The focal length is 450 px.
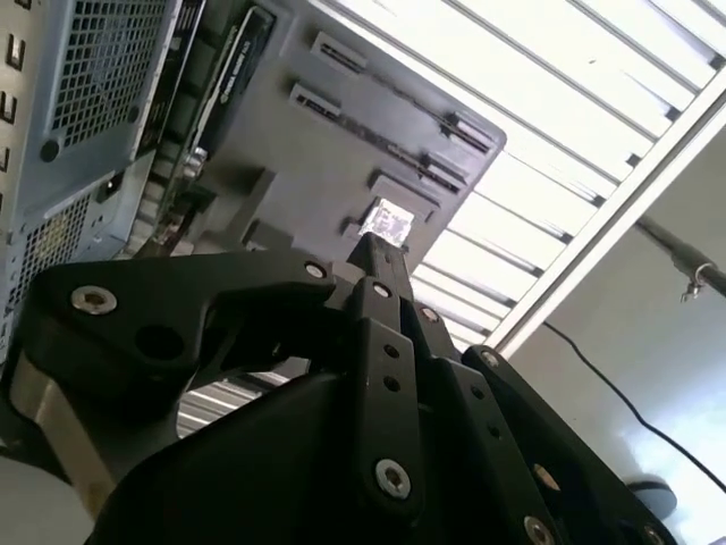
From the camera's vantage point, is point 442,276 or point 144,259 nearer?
point 144,259

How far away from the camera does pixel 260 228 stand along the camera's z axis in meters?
0.364

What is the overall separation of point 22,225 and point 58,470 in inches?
7.05

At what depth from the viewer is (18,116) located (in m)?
0.174

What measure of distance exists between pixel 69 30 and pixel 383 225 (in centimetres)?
24.2

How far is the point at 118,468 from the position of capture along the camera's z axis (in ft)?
0.200

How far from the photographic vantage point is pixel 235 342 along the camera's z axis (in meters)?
0.097

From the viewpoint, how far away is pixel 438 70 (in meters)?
0.322

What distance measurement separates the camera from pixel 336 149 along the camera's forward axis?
0.344 metres

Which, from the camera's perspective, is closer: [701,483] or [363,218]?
[363,218]

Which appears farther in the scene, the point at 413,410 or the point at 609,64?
the point at 609,64

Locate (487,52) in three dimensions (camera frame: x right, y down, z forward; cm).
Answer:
(8.9, -15.5, 31.6)

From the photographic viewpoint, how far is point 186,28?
284mm

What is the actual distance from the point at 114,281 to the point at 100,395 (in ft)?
0.065

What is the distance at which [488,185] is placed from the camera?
1.206 feet

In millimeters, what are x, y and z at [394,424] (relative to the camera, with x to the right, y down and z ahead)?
(5, 24, 72)

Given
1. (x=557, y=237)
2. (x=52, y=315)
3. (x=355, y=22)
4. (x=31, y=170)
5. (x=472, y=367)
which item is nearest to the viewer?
(x=52, y=315)

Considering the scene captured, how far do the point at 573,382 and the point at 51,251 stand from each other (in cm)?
108.5

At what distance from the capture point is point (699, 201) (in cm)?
57.9

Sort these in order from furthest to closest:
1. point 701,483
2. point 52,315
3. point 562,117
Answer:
point 701,483 > point 562,117 > point 52,315

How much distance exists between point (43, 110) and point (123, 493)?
187 millimetres

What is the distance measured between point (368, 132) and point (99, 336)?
0.298 m

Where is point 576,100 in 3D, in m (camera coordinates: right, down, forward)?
(0.161, -0.128, 0.333)
